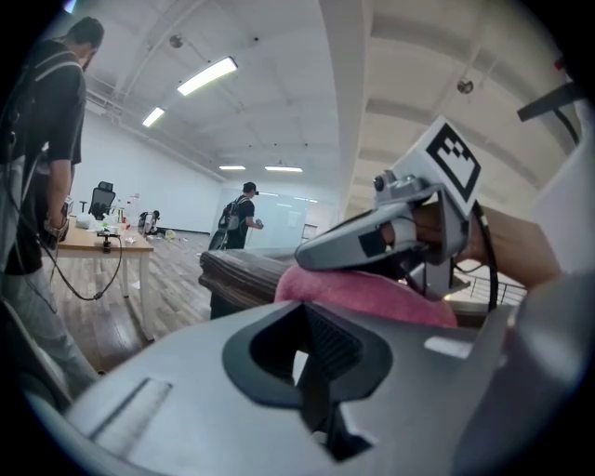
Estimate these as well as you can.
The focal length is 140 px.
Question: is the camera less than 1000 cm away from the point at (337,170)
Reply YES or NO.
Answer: YES

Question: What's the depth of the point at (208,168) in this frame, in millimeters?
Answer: 4635 mm

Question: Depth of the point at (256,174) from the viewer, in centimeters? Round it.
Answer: 531 cm

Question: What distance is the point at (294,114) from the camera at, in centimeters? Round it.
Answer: 267 cm

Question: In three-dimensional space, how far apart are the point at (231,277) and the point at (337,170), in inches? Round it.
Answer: 203 in

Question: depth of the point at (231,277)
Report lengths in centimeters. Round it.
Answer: 13 cm

